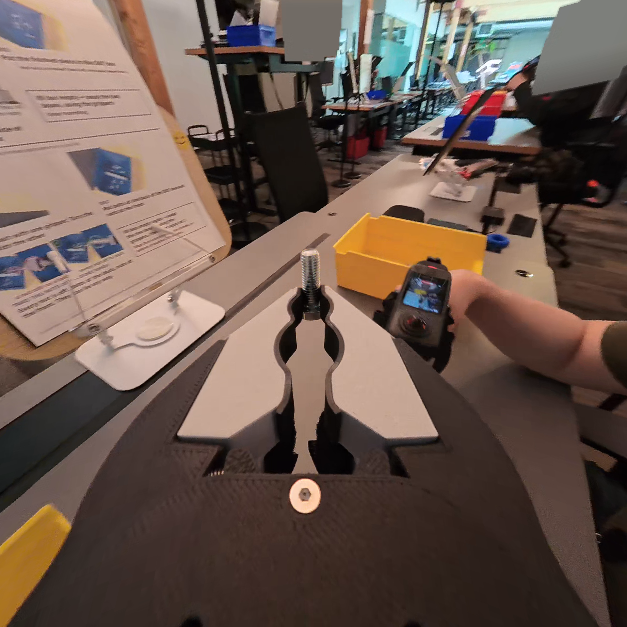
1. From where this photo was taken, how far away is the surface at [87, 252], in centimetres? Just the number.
31.9
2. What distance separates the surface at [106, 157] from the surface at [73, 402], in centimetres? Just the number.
35.1
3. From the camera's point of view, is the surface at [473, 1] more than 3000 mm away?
Yes
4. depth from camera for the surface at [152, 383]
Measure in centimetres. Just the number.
42.2
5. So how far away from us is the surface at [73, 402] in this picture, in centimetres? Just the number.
39.5
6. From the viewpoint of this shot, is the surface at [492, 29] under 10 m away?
Yes
